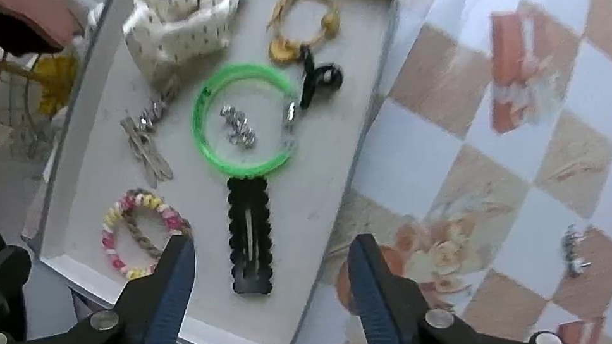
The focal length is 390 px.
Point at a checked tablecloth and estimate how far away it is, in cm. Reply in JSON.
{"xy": [520, 122], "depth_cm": 23.9}
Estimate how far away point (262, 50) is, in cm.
27.5
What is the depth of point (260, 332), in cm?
26.0
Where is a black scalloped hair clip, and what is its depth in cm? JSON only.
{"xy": [250, 237], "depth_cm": 26.1}
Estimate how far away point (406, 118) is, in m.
0.26
